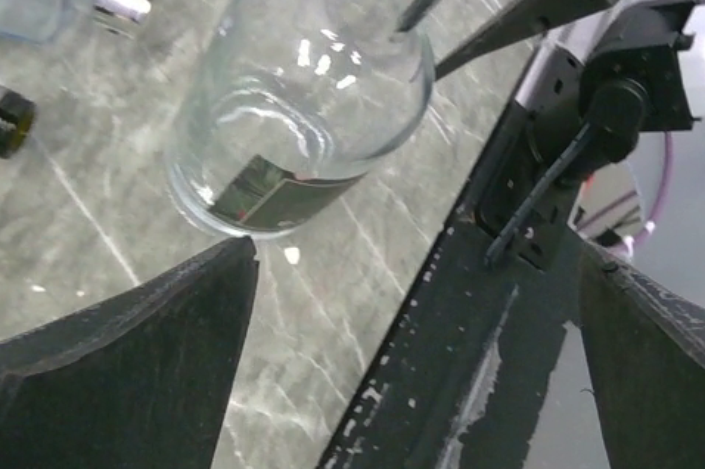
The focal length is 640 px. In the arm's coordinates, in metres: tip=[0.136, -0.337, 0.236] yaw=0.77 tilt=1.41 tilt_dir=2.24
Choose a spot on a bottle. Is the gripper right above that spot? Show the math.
Bottle: pixel (306, 103)
Spot straight below the gripper: (197, 390)
Gap right in the picture ≈ -0.008 m (as if seen from straight overhead; perspective puts the point's pixel right of the landing spot)
Gap up in the picture ≈ 0.084 m
Picture right, in the arm's axes = (cos(yaw), sin(yaw)) = (cos(0.77), sin(0.77)) = (0.718, 0.696)
Picture up, in the arm's axes = (-sin(yaw), cos(yaw)) = (-0.696, 0.718)
Move = gap right × picture right + gap up × picture up = -0.008 × (0.718, 0.696) + 0.084 × (-0.696, 0.718) = (-0.064, 0.055) m
Goal = tip + move = (0.136, -0.337) + (-0.064, 0.055) = (0.072, -0.282) m
Distance to move = √((-0.064)² + 0.055²) = 0.084 m
Lined up (within 0.02 m)? 0.084 ≥ 0.02, so no
